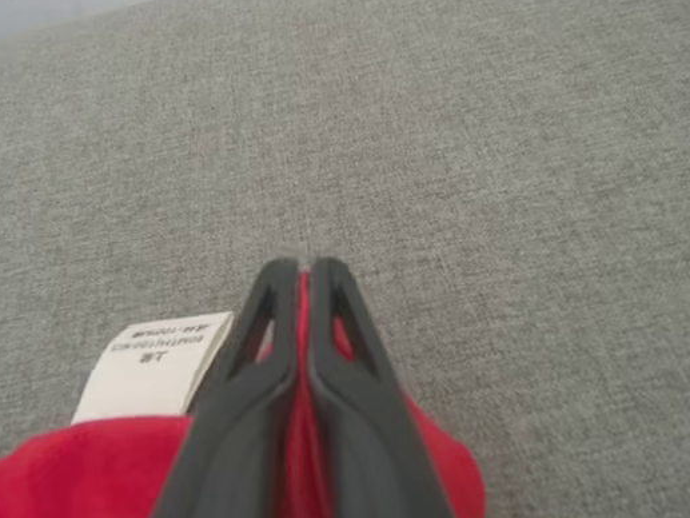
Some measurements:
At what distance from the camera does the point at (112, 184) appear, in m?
Approximately 0.162 m.

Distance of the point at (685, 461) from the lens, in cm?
Roughly 10.7 cm.

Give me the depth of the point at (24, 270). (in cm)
It's roughly 14.8 cm from the lens.

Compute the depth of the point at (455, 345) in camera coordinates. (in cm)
It's about 12.4 cm away.

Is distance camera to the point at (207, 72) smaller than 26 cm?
yes

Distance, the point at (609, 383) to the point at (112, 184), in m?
Roughly 0.122 m.

